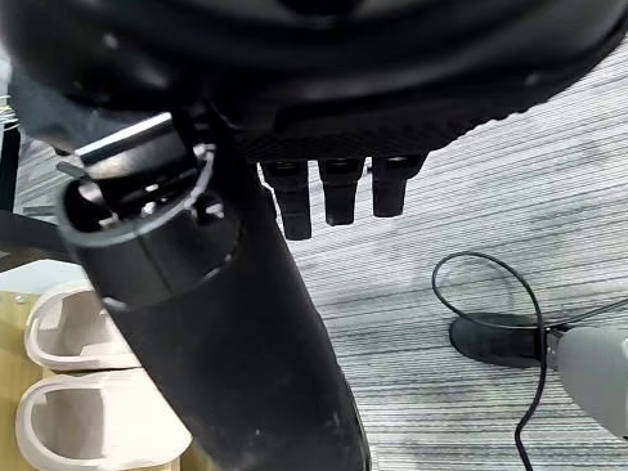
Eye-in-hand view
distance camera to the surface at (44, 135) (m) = 0.061
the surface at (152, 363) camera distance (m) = 0.070
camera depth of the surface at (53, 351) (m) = 0.389
